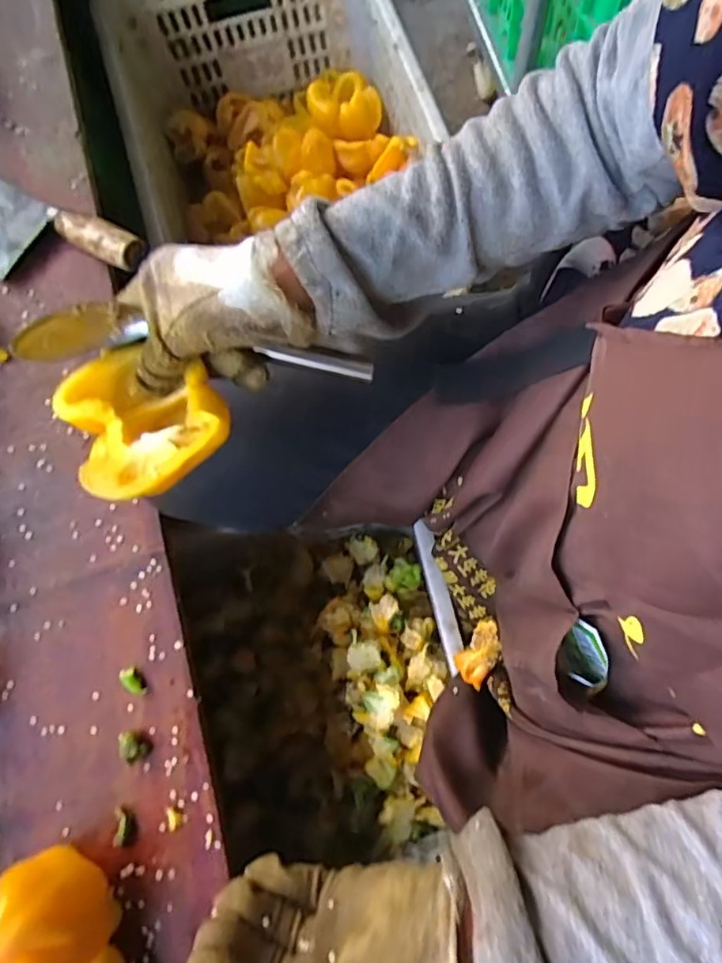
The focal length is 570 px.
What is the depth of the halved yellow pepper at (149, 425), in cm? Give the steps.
Opposite edges: (78, 481), (224, 400)
Actual size ≈ 10.0 cm
Apparent size = √((224 − 78)² + (481 − 400)²) = 167 px
Distance from the camera = focal length × actual size ÷ apparent size = 570 × 10.0 ÷ 167 = 34.1 cm
